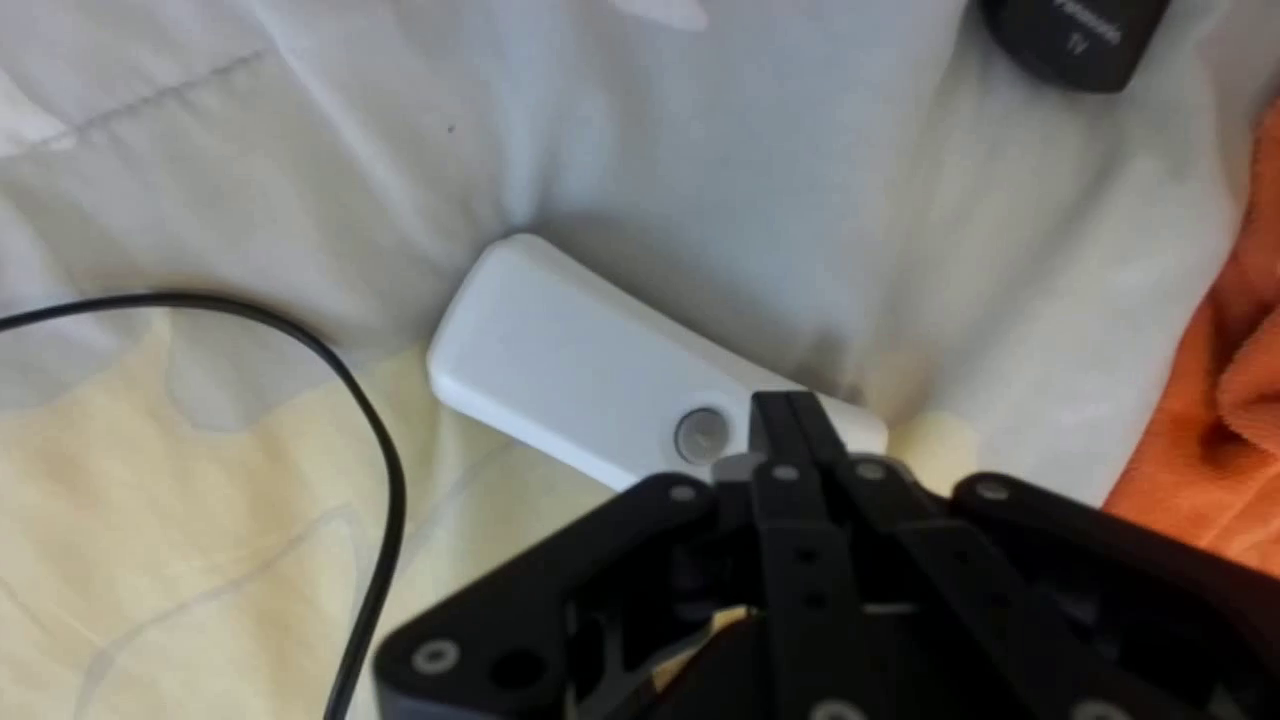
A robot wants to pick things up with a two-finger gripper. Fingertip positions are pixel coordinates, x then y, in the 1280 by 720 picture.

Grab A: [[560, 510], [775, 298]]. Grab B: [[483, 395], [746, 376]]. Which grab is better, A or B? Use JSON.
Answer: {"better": "A", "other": "too_narrow"}

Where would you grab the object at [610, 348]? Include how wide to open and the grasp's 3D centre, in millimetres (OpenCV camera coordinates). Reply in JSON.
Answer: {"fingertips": [[534, 480], [661, 262]], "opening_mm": 67, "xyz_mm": [-13, 3, 193]}

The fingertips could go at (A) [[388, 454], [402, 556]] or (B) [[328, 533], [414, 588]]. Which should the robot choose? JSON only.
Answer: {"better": "B", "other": "too_narrow"}

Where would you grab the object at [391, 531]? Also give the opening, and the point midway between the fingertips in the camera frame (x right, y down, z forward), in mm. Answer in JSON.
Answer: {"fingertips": [[331, 502], [452, 499]], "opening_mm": 29, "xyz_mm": [-64, 35, 188]}

